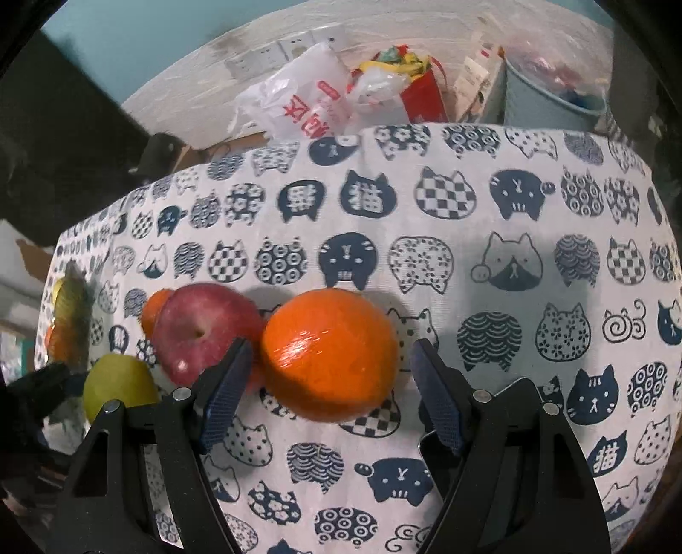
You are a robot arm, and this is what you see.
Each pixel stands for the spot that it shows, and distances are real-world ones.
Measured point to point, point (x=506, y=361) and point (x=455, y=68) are 25.3 inches apart.
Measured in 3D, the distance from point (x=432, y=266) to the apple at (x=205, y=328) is 5.1 inches.
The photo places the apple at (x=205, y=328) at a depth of 4.7 inches.
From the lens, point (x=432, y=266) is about 5.8 inches away.
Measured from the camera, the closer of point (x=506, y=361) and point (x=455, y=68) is point (x=506, y=361).
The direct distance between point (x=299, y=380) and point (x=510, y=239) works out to 5.5 inches.
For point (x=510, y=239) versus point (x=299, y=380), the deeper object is point (x=510, y=239).
